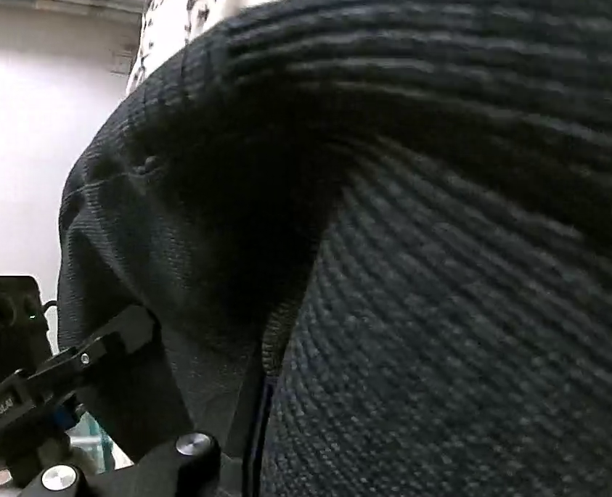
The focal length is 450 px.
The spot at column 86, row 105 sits 6.0 feet from the camera.
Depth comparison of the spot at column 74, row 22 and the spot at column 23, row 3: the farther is the spot at column 74, row 22.
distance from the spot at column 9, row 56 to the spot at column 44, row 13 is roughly 0.9 feet
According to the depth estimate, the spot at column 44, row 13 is 5.5 feet from the camera.
